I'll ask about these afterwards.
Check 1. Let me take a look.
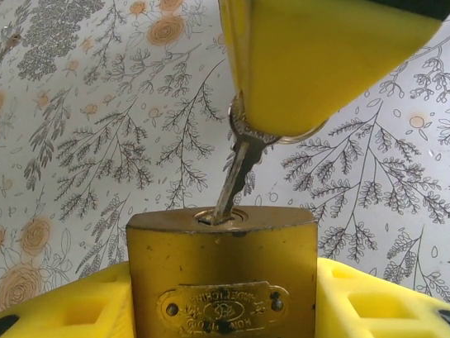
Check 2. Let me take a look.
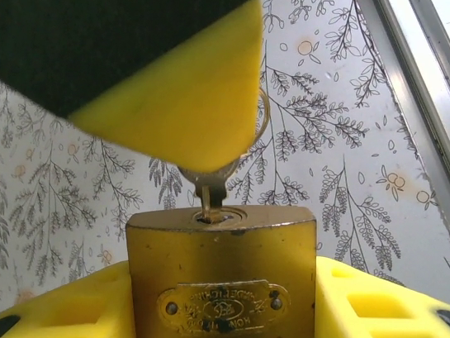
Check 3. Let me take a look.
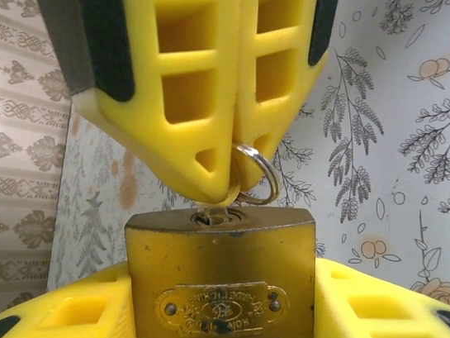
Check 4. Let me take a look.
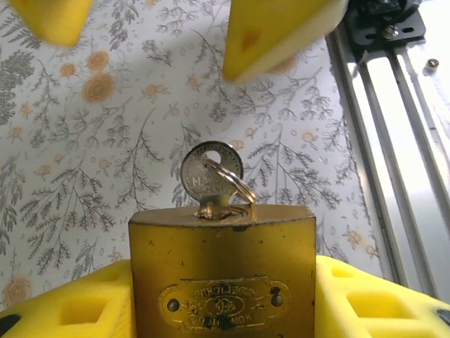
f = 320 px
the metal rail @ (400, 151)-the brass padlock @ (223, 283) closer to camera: the brass padlock
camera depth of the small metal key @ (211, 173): 0.083 metres
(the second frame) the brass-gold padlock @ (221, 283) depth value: 0.077 metres
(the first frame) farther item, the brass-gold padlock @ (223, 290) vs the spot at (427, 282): the spot at (427, 282)
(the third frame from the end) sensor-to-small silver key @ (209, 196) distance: 0.083 metres
